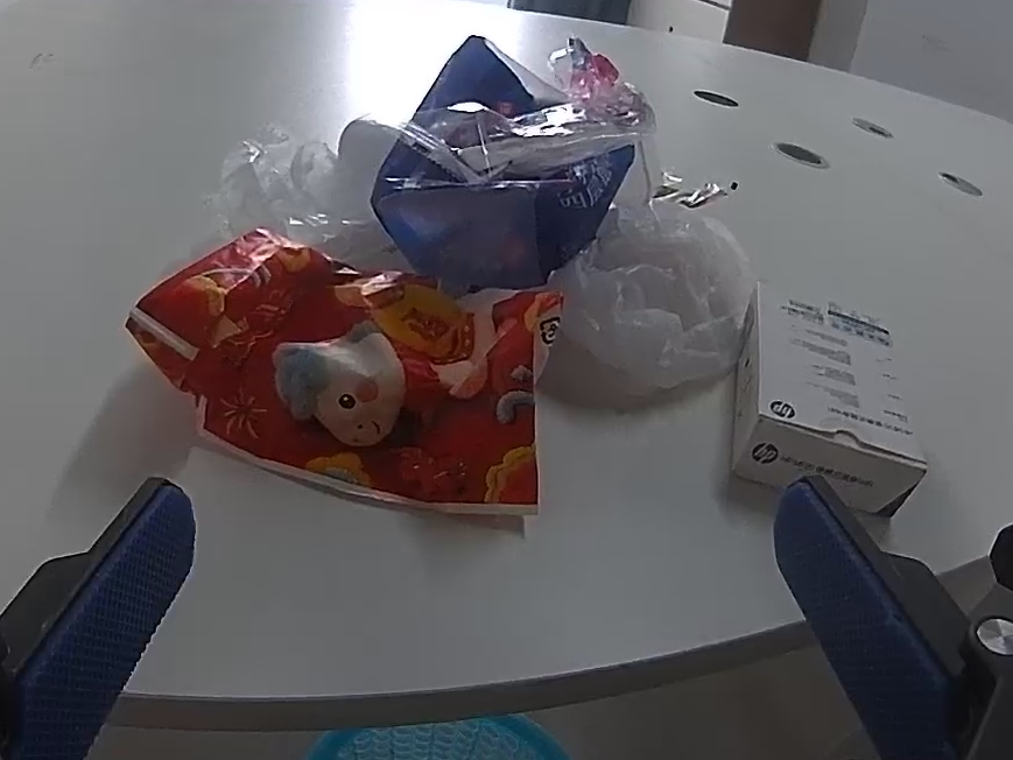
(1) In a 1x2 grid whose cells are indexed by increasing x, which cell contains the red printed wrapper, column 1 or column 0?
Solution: column 0
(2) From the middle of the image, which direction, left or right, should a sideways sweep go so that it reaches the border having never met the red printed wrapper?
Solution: right
